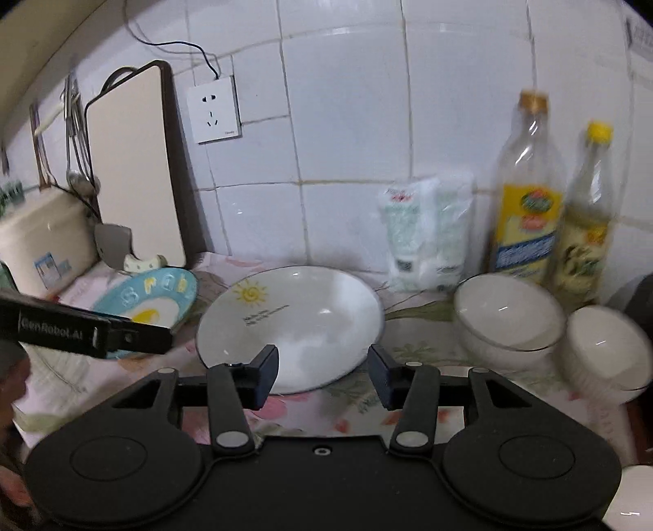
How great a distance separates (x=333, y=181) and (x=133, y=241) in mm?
404

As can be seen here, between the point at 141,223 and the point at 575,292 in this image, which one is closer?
the point at 575,292

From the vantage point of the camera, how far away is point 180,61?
0.340 metres

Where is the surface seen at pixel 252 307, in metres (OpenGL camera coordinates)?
(-0.082, -0.027, -0.360)

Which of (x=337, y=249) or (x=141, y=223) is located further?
(x=141, y=223)

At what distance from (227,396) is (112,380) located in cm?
32.0

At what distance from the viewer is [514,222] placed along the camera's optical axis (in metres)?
0.275

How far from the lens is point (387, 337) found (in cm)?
32.2

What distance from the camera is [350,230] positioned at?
42.1 centimetres

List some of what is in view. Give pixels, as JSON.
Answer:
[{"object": "rice cooker", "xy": [41, 241]}]

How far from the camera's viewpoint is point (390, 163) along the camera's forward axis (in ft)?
1.153

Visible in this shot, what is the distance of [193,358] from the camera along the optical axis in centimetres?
31.8

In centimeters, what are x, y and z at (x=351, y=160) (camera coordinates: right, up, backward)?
(3.8, 15.9, -36.5)

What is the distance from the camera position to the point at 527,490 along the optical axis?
0.036 metres

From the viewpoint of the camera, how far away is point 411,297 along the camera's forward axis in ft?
1.225

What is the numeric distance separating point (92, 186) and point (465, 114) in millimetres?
678

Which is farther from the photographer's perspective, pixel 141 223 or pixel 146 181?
pixel 141 223

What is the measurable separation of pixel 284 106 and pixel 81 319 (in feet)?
1.137
